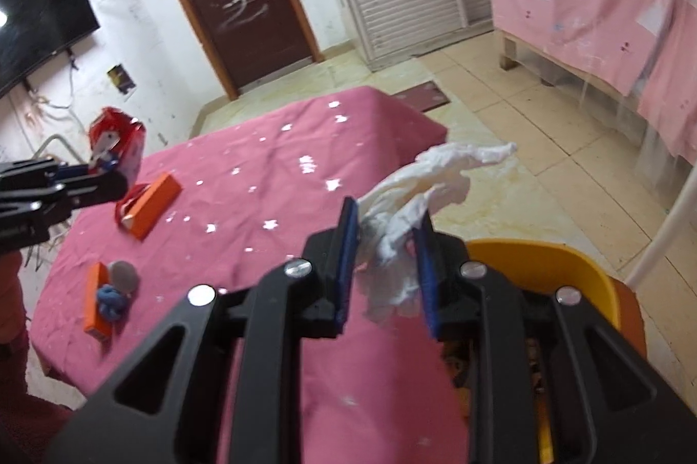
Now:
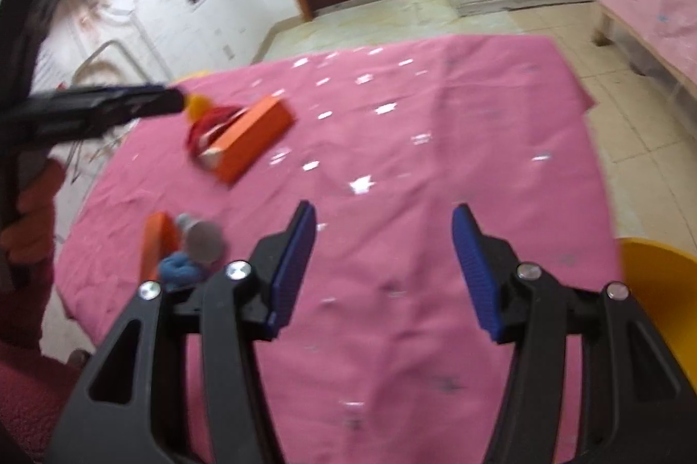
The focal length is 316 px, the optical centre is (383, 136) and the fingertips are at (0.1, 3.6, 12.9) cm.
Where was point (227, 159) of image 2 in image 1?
[137, 222]
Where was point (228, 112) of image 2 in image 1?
[138, 189]
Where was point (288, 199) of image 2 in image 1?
[174, 242]
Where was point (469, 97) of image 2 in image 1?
[289, 152]
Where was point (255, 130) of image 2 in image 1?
[154, 199]
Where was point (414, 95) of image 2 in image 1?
[254, 158]
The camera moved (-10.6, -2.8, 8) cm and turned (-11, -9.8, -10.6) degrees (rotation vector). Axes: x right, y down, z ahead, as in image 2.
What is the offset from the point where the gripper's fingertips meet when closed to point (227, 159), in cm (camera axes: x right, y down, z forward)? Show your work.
Same point in image 1: (137, 222)
Lens distortion: too large to triangulate
Estimated depth ≈ 24.1 cm
Right of the camera ≈ -13.1 cm
Down from the camera ≈ 1.9 cm
From the fingertips = (right, down, depth) − fingertips = (-13.1, 1.9, 24.1) − (0.1, 3.6, 12.9) = (-13.2, -1.7, 11.2) cm
If I closed now, would that point be between the fingertips? no
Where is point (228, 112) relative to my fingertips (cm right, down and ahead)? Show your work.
Same point in image 1: (138, 189)
Lens distortion: too large to triangulate
Estimated depth ≈ 28.8 cm
Right of the camera ≈ -15.5 cm
Down from the camera ≈ -2.4 cm
From the fingertips = (right, down, depth) − fingertips = (-15.5, -2.4, 28.8) − (0.1, 3.6, 12.9) = (-15.6, -6.0, 15.9) cm
If I closed now, would that point be between the fingertips? no
